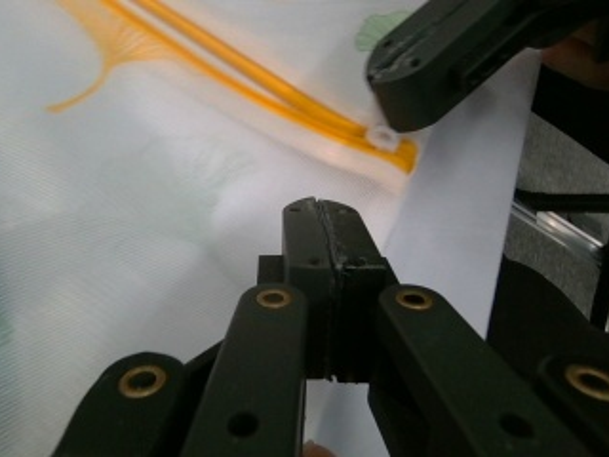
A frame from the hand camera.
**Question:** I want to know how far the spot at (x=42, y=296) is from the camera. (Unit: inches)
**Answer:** 3.4

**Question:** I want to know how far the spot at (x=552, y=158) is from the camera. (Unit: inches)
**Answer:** 47.2

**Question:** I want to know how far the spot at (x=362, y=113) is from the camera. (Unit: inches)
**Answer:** 5.7

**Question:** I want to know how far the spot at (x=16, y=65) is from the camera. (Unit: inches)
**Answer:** 4.2

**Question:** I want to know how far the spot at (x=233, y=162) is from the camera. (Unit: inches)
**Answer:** 4.7

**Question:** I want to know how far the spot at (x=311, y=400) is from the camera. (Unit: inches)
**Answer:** 3.9

